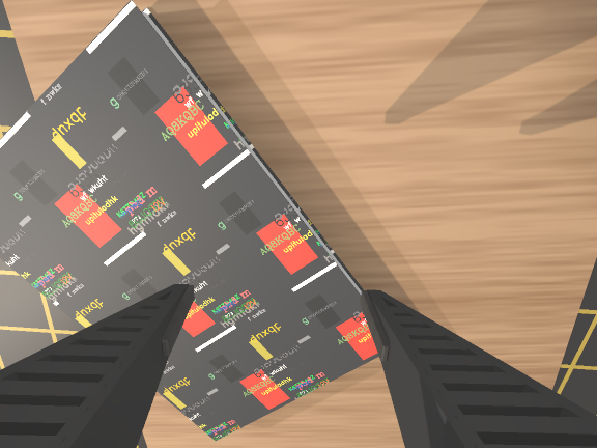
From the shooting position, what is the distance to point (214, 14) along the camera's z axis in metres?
0.157

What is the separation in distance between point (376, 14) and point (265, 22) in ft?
0.155

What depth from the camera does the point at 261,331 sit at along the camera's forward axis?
7.80 inches

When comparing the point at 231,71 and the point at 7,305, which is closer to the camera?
the point at 231,71

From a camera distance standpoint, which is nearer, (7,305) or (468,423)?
(468,423)

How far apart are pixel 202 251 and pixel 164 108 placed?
69 millimetres

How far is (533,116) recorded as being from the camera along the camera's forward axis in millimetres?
172

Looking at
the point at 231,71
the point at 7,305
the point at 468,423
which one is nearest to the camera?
the point at 468,423

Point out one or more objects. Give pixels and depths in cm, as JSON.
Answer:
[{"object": "book", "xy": [162, 215], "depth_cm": 17.3}]

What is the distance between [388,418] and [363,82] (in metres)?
0.218

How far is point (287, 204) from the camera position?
0.562 feet

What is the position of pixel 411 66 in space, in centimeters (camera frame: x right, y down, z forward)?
(5.0, -7.0, 16.5)

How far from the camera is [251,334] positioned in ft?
0.653

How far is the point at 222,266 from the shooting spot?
18.3cm

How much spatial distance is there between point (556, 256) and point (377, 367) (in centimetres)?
12.0

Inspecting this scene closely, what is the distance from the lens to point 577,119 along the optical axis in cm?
17.3

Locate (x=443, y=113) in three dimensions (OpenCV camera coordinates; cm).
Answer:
(6.7, -5.1, 17.2)

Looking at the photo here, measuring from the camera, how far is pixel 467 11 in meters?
0.157
